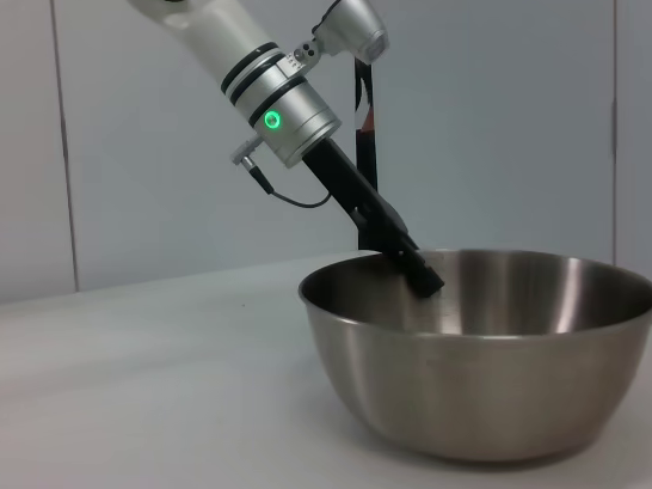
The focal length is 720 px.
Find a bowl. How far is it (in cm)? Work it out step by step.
Position in the image: (511, 366)
Edge pixels: (320, 355), (640, 355)
Apparent span = 640 − 320 = 320 px
Actual span ≈ 18.3 cm
Depth = focal length × actual span ÷ apparent span = 720 × 18.3 ÷ 320 = 41.2 cm
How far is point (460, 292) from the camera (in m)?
0.56
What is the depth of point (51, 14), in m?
0.82
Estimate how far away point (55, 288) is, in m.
0.87
